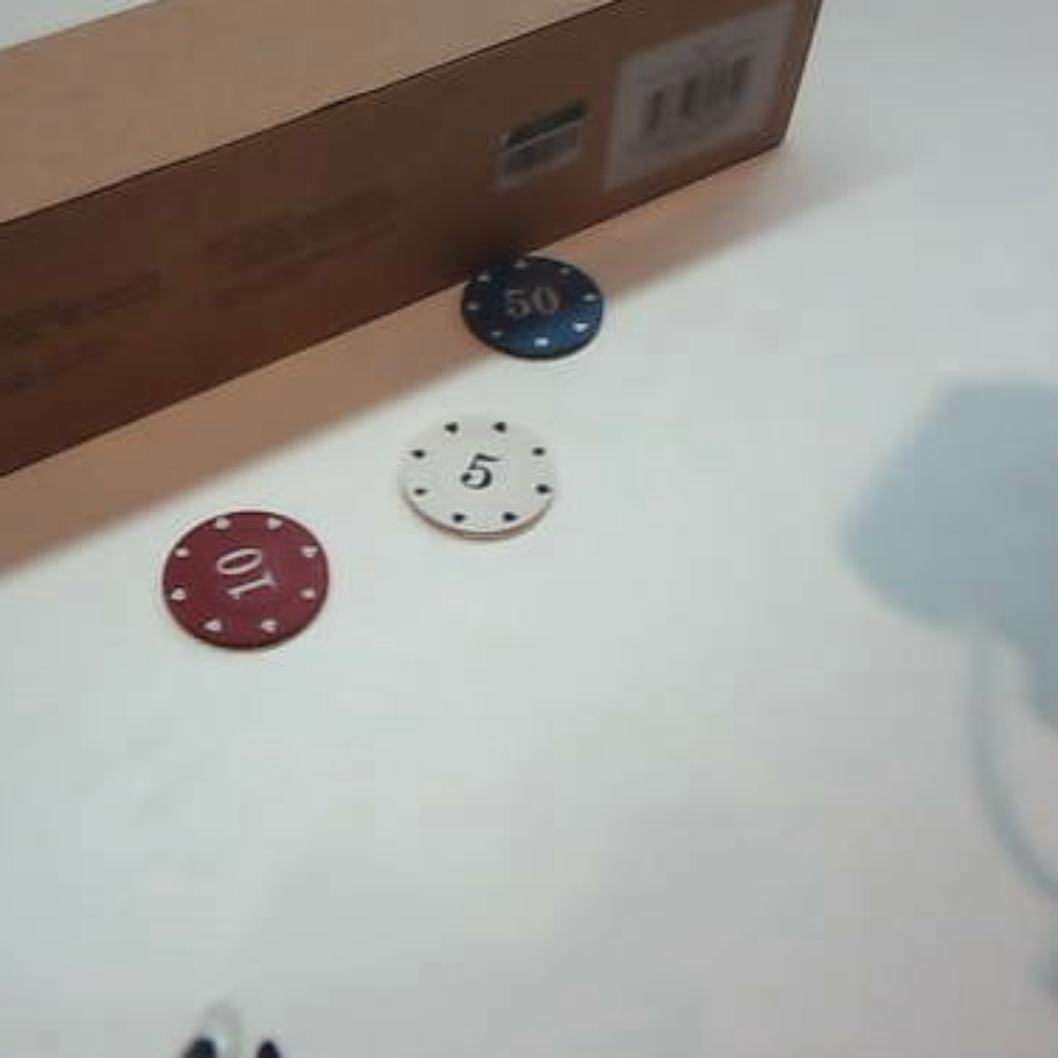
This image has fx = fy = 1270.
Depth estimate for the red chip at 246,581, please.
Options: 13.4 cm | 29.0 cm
29.0 cm
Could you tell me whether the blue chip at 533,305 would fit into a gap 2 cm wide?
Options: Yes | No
No
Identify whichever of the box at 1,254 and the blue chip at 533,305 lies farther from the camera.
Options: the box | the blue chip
the blue chip
